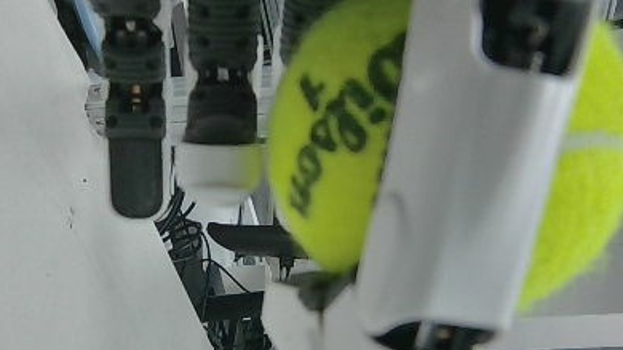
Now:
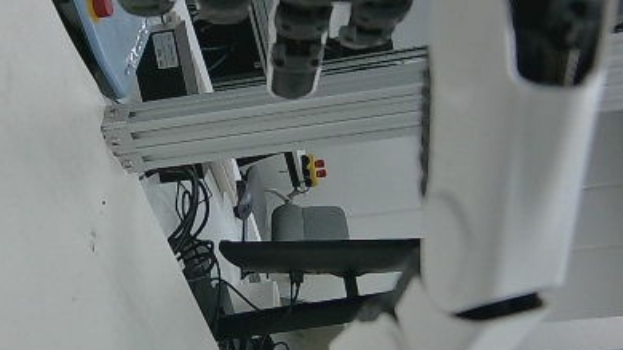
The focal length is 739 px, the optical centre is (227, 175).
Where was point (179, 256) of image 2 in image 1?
[167, 236]
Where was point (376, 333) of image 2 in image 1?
[296, 320]
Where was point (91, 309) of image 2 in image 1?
[67, 285]
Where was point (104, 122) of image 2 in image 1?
[88, 100]
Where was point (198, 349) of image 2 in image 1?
[181, 328]
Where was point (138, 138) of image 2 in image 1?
hidden
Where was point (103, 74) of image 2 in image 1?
[94, 52]
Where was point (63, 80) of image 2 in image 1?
[45, 57]
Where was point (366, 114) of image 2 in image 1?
hidden
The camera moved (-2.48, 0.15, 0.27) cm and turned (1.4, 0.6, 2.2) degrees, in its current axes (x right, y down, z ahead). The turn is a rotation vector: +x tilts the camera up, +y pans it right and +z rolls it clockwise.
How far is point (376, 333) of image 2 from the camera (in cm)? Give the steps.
Same point in image 1: (296, 320)
Lens distortion: small
Without the rotation = (296, 320) rotated by (-1.4, -0.6, -2.2) degrees = (294, 336)
Parallax in x = 294 − 376 = -82 px
Pixels from centre = 294 − 227 = 67 px
Depth = (focal length × move right − pixels from centre × move ahead) ÷ parallax = (739 × (-2.48) − 67 × 0.27) ÷ (-82) = (-1832.72 − 18.09) ÷ (-82) = -1850.81 ÷ (-82) = 22.6 cm
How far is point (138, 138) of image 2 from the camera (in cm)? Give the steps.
Same point in image 1: hidden, so can't triangulate
Depth ≈ 67.2 cm
